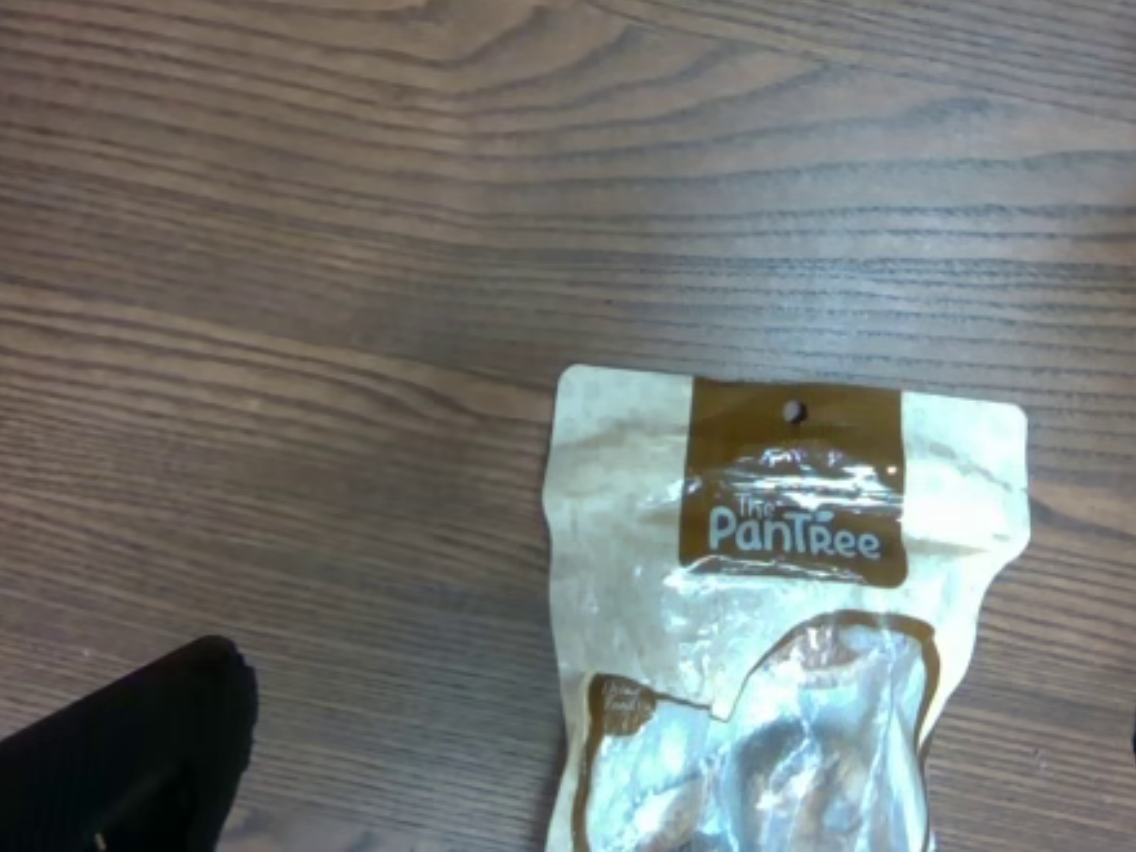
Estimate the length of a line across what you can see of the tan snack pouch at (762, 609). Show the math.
True span: about 14.0 cm
Edge pixels: (551, 609), (977, 609)
Apparent span = 977 - 551 = 426 px
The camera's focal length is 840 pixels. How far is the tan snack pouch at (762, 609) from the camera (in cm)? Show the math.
Depth = focal length * true span / apparent span = 840 * 14.0 / 426 = 27.6 cm
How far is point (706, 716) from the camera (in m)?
0.266
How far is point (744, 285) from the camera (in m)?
0.275
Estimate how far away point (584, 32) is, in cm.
26.9
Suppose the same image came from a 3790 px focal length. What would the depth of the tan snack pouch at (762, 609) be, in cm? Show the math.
Depth = focal length * true span / apparent span = 3790 * 14.0 / 426 = 124.6 cm
